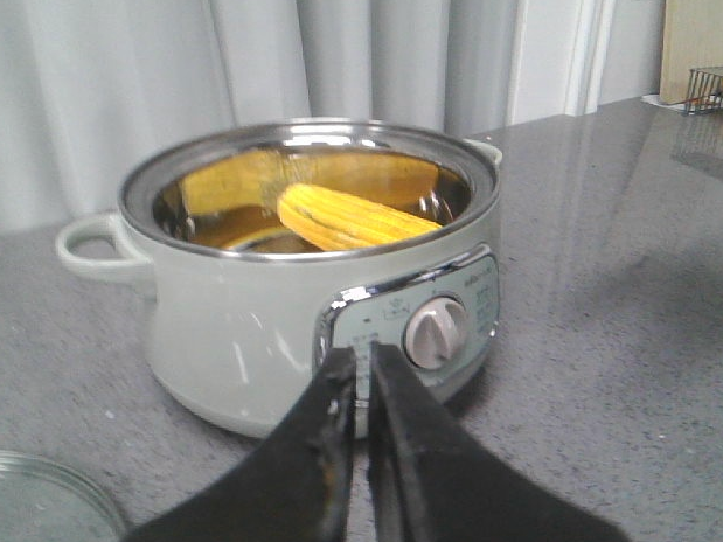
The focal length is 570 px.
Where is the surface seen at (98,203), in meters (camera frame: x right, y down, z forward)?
(-0.299, -0.077, 0.657)

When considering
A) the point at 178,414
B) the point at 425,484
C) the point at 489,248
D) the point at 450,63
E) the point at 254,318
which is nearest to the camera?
the point at 425,484

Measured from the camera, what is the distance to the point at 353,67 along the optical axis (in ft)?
2.408

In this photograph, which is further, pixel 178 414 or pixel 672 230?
pixel 672 230

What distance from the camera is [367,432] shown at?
0.108 metres

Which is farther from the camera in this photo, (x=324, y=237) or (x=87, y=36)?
(x=87, y=36)

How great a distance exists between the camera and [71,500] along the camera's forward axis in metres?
0.328

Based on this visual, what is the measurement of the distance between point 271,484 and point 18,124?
0.652 meters

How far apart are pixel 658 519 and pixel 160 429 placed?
0.973 ft

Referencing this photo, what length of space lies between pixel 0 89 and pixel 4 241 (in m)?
0.154

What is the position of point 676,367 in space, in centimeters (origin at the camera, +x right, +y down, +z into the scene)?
(23.2, 7.1, 43.1)

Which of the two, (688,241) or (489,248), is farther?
(688,241)

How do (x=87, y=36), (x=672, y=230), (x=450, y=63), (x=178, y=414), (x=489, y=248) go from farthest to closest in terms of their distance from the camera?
(x=450, y=63)
(x=672, y=230)
(x=87, y=36)
(x=178, y=414)
(x=489, y=248)

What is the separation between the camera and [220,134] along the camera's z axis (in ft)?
1.440

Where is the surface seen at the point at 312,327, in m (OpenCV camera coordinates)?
(-0.025, 0.028, 0.288)

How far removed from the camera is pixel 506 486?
0.066 m

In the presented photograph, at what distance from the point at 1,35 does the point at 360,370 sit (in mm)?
625

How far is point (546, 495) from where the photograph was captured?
6.4 centimetres

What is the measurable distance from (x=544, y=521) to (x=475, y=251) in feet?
0.862

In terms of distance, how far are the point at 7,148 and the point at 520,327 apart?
0.537 meters

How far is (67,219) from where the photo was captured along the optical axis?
2.158 ft

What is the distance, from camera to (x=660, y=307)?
0.501m

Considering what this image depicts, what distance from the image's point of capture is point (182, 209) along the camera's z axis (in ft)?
1.317
